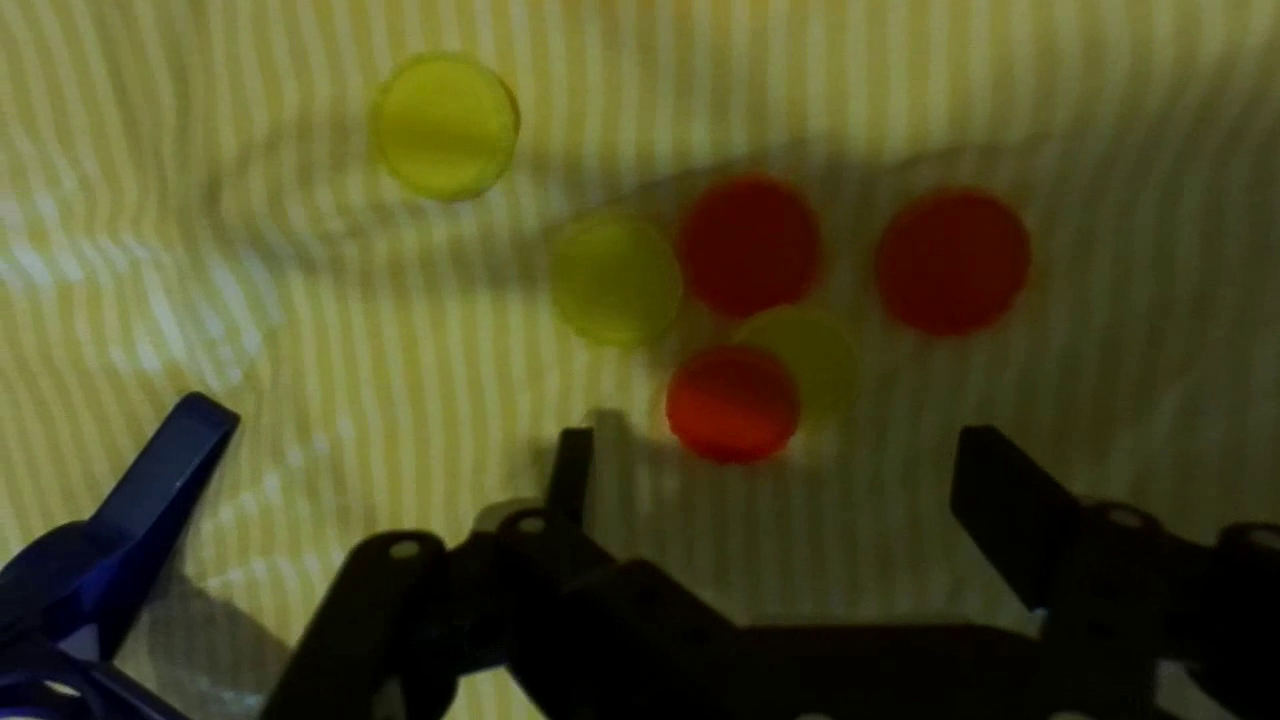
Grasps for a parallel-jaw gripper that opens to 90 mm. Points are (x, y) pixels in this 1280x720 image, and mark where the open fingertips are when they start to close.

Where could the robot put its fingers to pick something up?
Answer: [[722, 293], [744, 505]]

